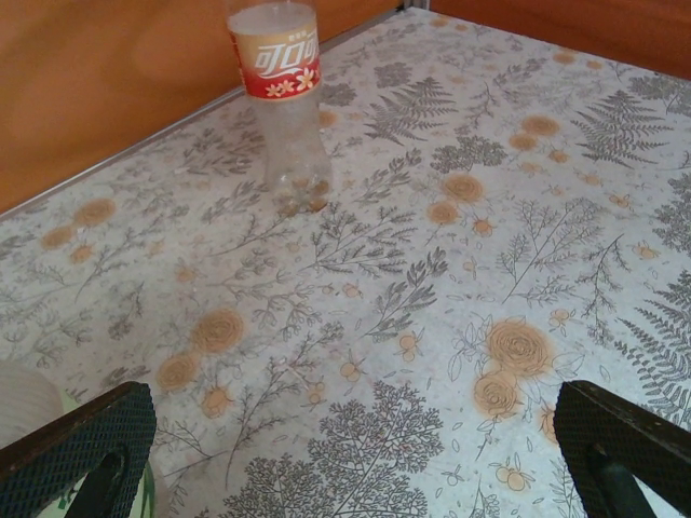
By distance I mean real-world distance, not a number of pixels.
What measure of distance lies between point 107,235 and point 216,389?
0.200 meters

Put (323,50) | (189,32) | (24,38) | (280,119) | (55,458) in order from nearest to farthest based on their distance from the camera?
(55,458) < (280,119) < (24,38) < (189,32) < (323,50)

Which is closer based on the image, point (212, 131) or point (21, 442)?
point (21, 442)

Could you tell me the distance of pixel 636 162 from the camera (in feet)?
1.384

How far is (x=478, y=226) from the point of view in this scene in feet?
1.230

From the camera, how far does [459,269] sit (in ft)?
1.132

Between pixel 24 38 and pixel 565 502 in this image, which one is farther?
pixel 24 38

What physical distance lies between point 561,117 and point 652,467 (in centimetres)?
49.7

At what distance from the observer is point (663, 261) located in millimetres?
340

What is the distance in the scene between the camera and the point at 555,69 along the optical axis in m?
0.551

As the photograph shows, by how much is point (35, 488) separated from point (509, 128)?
49.8cm

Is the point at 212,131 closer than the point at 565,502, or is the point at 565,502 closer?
the point at 565,502

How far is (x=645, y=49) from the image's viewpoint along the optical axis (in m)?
0.567

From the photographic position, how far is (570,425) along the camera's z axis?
89 mm

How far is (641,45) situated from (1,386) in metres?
0.751

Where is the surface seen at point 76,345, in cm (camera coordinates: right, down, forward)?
(-20.4, 6.6, 31.5)

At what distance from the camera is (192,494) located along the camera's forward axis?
0.246 m

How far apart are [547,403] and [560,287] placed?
0.324ft

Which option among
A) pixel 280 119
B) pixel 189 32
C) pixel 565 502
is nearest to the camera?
pixel 565 502

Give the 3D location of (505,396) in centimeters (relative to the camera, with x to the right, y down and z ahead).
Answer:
(10.5, 9.1, 27.5)

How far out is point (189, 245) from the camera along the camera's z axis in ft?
1.236

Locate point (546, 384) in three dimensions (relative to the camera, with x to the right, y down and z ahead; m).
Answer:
(0.134, 0.084, 0.279)

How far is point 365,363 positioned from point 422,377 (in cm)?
4.0
